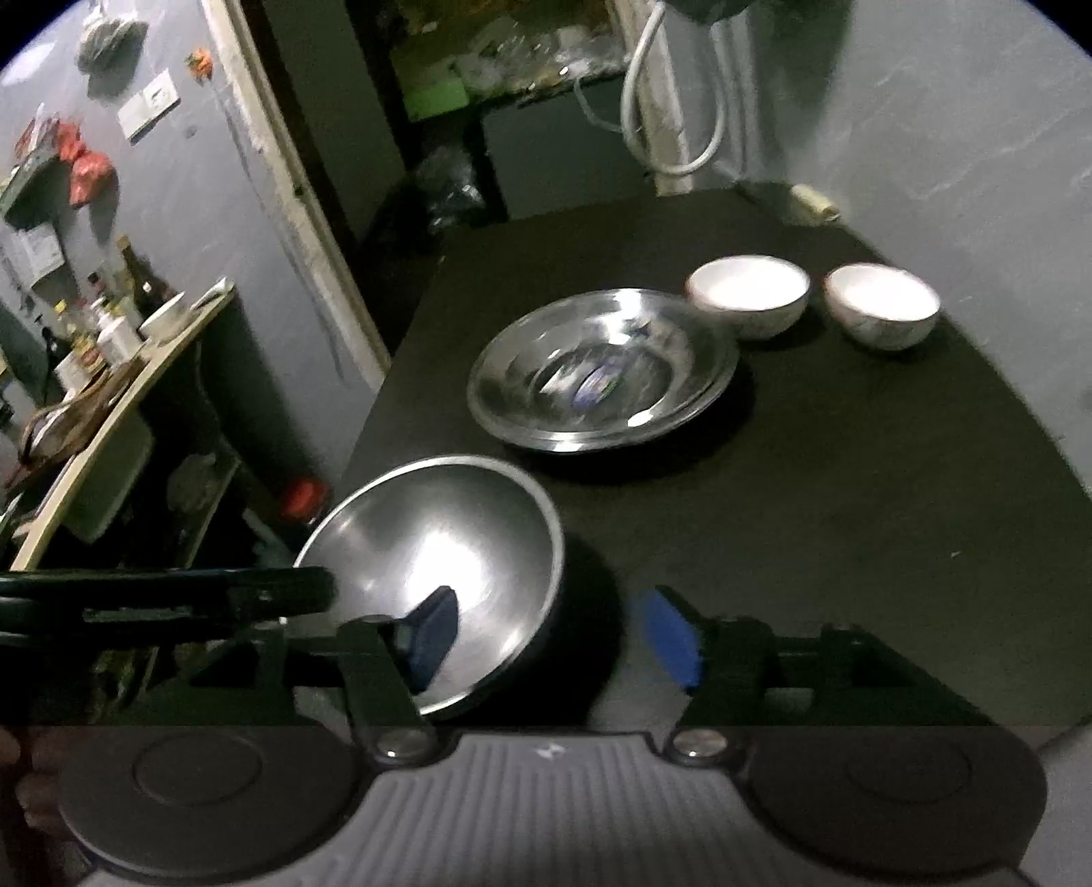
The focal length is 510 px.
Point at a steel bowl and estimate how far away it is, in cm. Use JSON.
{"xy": [612, 368], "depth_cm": 32.8}
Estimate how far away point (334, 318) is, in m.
1.001
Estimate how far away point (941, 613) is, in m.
0.168
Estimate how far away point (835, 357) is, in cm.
30.0
